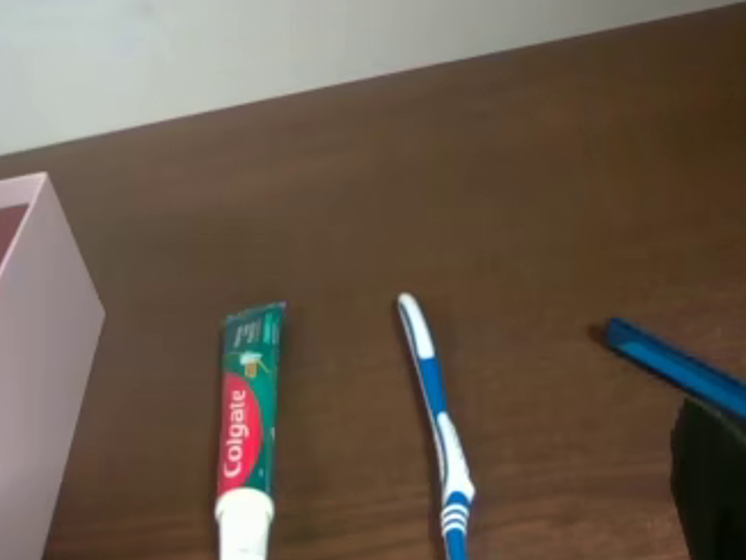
To get the toothpaste tube out of the picture by the shortest sideways route, do I slide it right or left?
1. right
2. left
-> 2
Which side border of the image, left or right, has less space between it and the toothpaste tube?
1. right
2. left
-> 2
